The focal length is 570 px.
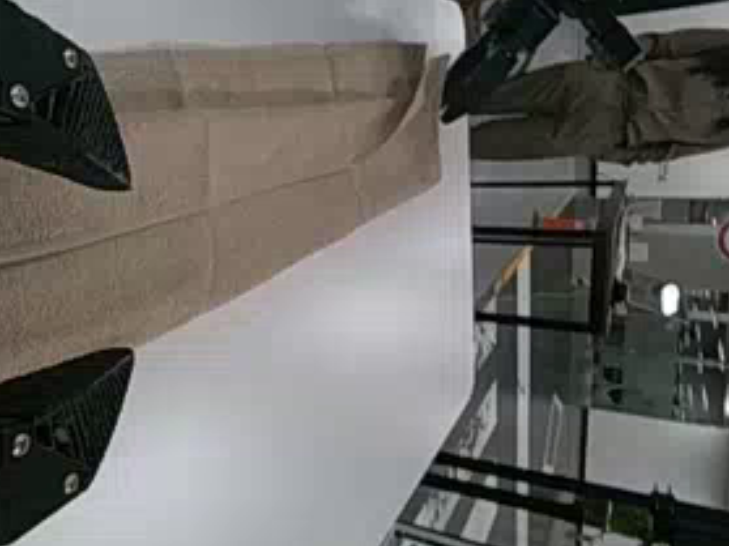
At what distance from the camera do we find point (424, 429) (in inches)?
29.37

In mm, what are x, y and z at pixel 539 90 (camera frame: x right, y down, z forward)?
(659, -693, 2174)

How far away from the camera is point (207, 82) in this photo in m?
0.337

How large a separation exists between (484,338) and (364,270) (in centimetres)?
394.0

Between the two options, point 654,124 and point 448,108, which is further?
point 654,124

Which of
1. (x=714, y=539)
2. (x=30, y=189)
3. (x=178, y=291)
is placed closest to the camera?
(x=30, y=189)

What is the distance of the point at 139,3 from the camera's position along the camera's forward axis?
301 mm

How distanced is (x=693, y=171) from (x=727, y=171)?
1.058 feet

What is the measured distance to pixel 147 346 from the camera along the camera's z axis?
12.99 inches

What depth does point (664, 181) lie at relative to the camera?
622.5 cm

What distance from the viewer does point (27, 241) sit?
0.239 m

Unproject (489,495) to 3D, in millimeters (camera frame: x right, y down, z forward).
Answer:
(517, 923, 2392)

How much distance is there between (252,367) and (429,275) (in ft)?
1.212

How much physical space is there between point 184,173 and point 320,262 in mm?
196

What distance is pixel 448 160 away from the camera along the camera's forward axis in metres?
0.782

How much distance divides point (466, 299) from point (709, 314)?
7.131 meters

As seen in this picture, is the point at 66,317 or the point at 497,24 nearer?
the point at 66,317

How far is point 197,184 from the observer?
32.8 cm

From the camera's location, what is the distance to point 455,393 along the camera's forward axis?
2.828ft

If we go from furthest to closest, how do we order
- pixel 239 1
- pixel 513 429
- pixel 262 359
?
pixel 513 429 → pixel 262 359 → pixel 239 1

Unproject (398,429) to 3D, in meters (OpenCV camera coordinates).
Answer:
(0.039, 0.183, 0.669)

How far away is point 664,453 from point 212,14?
28.555 feet
